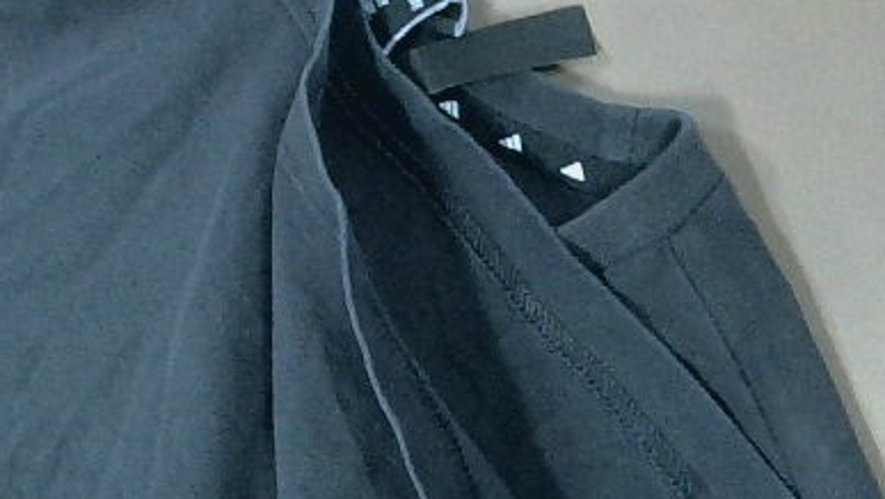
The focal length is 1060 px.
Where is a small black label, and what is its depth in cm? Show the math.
Position in the image: (497, 44)
Opposite edges: (411, 72), (591, 30)
Size in pixels = sqrt((591 - 411)^2 + (72 - 30)^2) = 185 px
Real size: about 4.9 cm
Distance = focal length * real size / size in pixels = 1060 * 4.9 / 185 = 28.1 cm
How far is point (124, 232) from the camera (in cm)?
33.6
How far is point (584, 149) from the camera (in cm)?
27.4
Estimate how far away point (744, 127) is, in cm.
26.3
